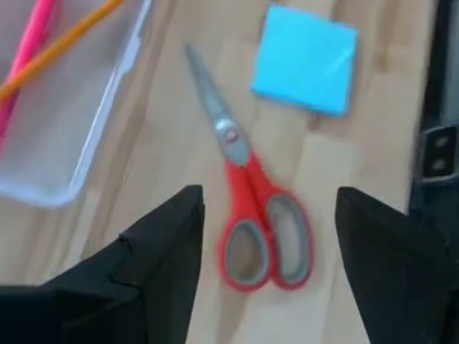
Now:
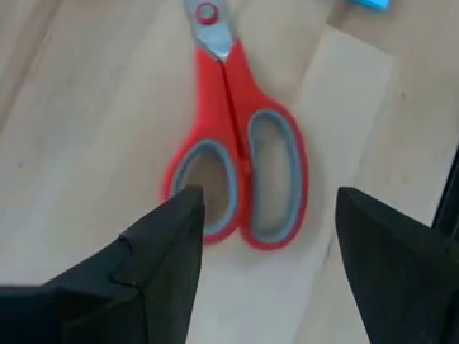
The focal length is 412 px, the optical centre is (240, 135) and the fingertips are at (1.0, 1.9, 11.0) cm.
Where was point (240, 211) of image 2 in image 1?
[270, 266]
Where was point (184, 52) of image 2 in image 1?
[218, 164]
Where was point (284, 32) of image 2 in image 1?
[280, 140]
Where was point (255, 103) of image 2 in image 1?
[269, 191]
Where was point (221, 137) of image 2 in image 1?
[251, 217]
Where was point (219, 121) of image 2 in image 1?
[248, 206]
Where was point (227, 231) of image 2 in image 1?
[263, 281]
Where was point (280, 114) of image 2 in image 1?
[287, 196]
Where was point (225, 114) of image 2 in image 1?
[251, 201]
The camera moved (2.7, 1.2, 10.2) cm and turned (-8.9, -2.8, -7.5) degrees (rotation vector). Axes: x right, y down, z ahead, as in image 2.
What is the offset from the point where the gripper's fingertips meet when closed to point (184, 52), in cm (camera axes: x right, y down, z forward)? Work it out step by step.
In image 1: (218, 164)
Lens distortion: small
With the camera's turn undone = (218, 164) rotated by (8.9, 2.8, 7.5) degrees = (239, 98)
Parallax in x = 239 − 184 = 55 px
Pixels from centre = 239 − 240 = -1 px
Depth = (focal length × move right − pixels from centre × move ahead) / parallax = (412 × 2.7 − (-1) × 10.2) / 55 = (1112.4 − (-10.2)) / 55 = 1122.6 / 55 = 20.4 cm
Right of the camera = (x − centre x) × depth / focal length = (184 − 240) × 20.4 / 412 = -2.8 cm
Down from the camera = (y − centre y) × depth / focal length = (52 − 135) × 20.4 / 412 = -4.1 cm
From the fingertips = (right, down, depth) − fingertips = (-2.8, -4.1, 20.4) − (1.0, 1.9, 11.0) = (-3.8, -6.0, 9.4) cm
Is that point where the fingertips would close? no
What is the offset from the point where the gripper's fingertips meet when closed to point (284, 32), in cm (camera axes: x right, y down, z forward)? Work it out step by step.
In image 1: (280, 140)
Lens distortion: small
With the camera's turn undone = (280, 140) rotated by (8.9, 2.8, 7.5) degrees = (304, 82)
Parallax in y = 82 − 32 = 50 px
Pixels from centre = 82 − 135 = -53 px
Depth = (focal length × move down − pixels from centre × move ahead) / parallax = (412 × 1.2 − (-53) × 10.2) / 50 = (494.4 − (-540.6)) / 50 = 1035 / 50 = 20.7 cm
Right of the camera = (x − centre x) × depth / focal length = (284 − 240) × 20.7 / 412 = 2.2 cm
Down from the camera = (y − centre y) × depth / focal length = (32 − 135) × 20.7 / 412 = -5.2 cm
From the fingertips = (right, down, depth) − fingertips = (2.2, -5.2, 20.7) − (1.0, 1.9, 11.0) = (1.2, -7.1, 9.7) cm
Is that point where the fingertips would close? no
